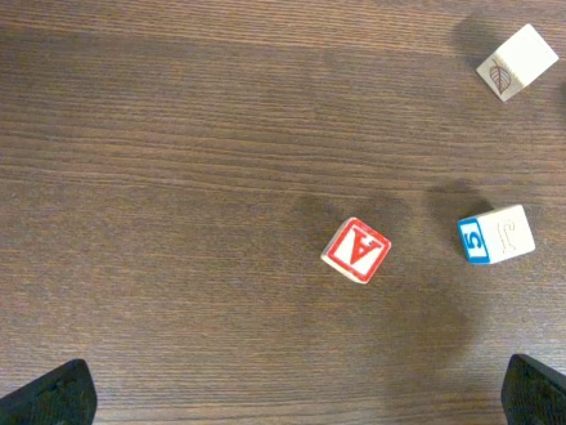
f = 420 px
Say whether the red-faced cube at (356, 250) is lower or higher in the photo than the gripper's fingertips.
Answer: Higher.
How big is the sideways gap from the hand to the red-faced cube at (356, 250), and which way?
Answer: 3.3 centimeters right.
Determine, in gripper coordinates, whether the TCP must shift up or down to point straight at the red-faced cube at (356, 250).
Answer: Down.
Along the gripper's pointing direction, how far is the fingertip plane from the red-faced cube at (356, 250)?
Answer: 14.9 centimeters.
